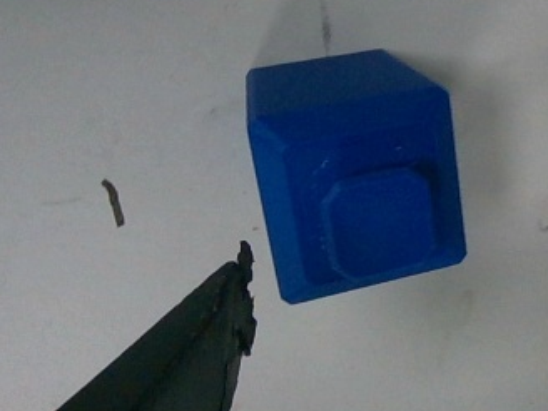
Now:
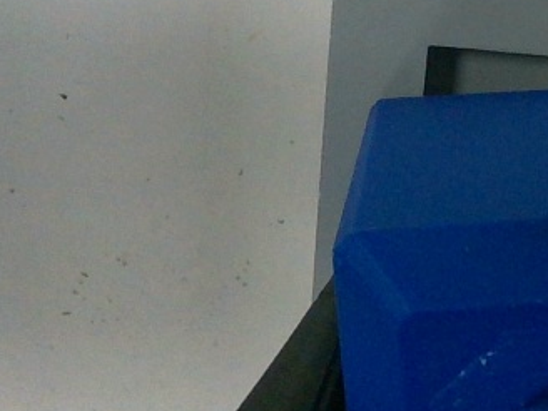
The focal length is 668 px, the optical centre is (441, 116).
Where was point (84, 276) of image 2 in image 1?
out of view
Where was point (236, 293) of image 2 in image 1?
out of view
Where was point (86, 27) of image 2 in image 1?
out of view
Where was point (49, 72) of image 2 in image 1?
out of view
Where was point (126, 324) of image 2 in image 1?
out of view
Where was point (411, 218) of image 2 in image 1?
on the gripper
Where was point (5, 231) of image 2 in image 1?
out of view
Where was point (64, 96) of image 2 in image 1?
out of view
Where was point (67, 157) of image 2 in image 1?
out of view
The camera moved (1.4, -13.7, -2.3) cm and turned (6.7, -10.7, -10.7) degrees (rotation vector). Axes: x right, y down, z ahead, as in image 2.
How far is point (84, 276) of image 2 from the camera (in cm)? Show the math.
In image 1: out of view, so can't triangulate
Estimated depth ≈ 21.2 cm
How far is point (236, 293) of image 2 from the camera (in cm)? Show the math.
In image 1: out of view, so can't triangulate
Estimated depth ≈ 21.9 cm
